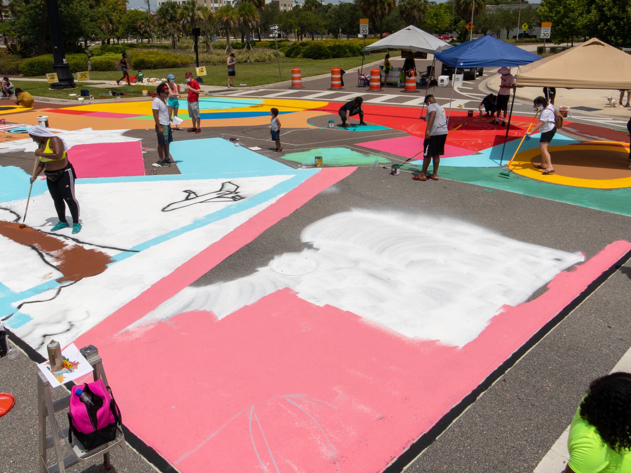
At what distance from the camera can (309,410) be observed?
4803 millimetres

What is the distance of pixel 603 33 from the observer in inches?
1535

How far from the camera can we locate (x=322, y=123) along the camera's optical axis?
61.5 ft

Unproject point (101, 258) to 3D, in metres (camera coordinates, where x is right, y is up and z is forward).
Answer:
(-3.35, -0.30, 7.91)

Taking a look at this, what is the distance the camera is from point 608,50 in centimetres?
1228

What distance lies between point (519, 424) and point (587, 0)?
151ft

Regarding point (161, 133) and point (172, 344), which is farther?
point (161, 133)

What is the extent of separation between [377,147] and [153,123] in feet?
32.3

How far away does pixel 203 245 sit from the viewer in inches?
326

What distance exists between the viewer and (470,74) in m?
36.1

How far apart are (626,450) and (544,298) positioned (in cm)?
430

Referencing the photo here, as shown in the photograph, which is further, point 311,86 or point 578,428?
point 311,86

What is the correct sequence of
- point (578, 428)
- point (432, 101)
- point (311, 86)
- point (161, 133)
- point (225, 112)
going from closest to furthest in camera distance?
point (578, 428)
point (432, 101)
point (161, 133)
point (225, 112)
point (311, 86)

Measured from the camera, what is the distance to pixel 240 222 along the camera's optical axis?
920 cm

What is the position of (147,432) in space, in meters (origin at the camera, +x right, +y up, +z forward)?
(-1.47, -1.69, 4.58)

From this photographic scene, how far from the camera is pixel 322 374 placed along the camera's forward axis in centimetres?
527

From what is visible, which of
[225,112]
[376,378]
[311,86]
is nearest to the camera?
[376,378]

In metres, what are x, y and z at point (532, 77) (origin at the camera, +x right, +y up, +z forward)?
(5.48, 4.07, 12.32)

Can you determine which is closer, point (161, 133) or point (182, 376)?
point (182, 376)

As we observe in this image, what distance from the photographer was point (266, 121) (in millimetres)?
19121

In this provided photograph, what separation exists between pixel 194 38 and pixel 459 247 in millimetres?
34797

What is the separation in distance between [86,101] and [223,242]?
20.2 meters

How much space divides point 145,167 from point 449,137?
9.54m
